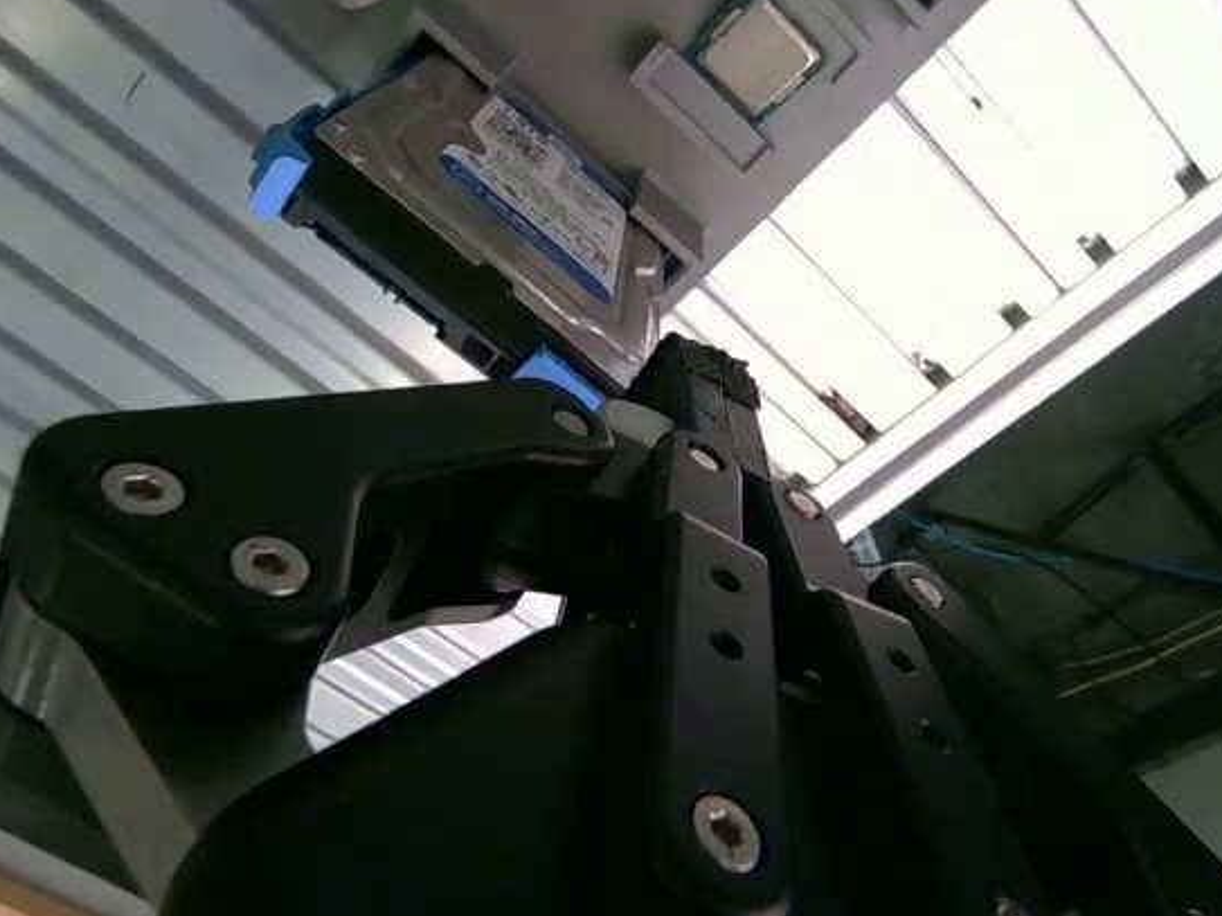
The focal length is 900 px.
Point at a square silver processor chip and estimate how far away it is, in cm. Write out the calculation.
Pixel: (759, 55)
Opposite edges: (724, 20), (793, 88)
Apparent size = sqrt((793 - 724)^2 + (88 - 20)^2) = 97 px
Actual size: about 3.3 cm
Distance from the camera = focal length * actual size / apparent size = 900 * 3.3 / 97 = 30.6 cm
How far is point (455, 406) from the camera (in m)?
0.104
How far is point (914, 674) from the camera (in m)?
0.093
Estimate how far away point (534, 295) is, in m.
0.217
